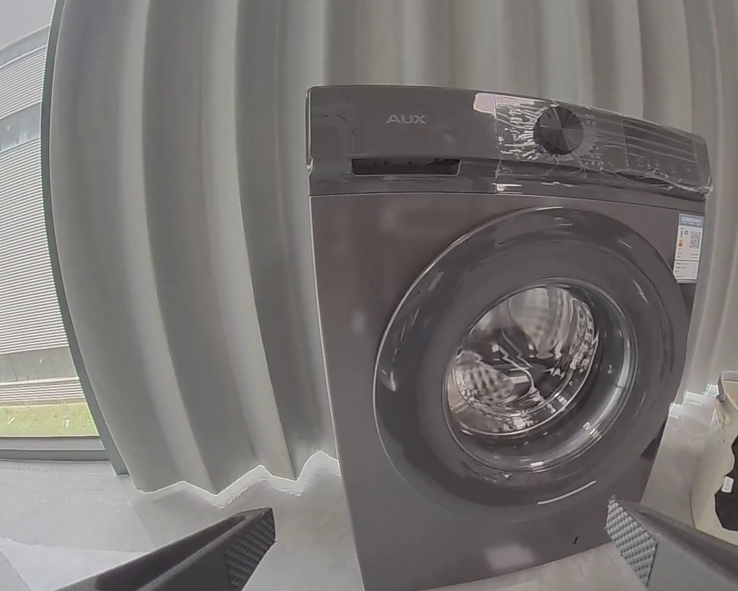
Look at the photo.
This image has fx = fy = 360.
The camera's distance to the spot at pixel (x=157, y=507) is greater than its distance to the spot at pixel (x=734, y=376) by 0.269 m.
The camera's distance to the spot at pixel (x=720, y=172) is greater than its distance to the spot at pixel (x=637, y=182) by 0.415 m.
Measured from the camera, the spot at pixel (x=715, y=114) is 0.769 m away.
The spot at pixel (x=330, y=446) lies at a distance from the spot at pixel (x=715, y=114) of about 1.637 m.
The depth of the spot at pixel (x=215, y=319) is 0.849 m.
The vector from the spot at pixel (x=734, y=376) to the spot at pixel (x=637, y=182) has a length of 0.661 m.
The estimated depth of the spot at pixel (x=330, y=446) from the camera is 0.952 m.
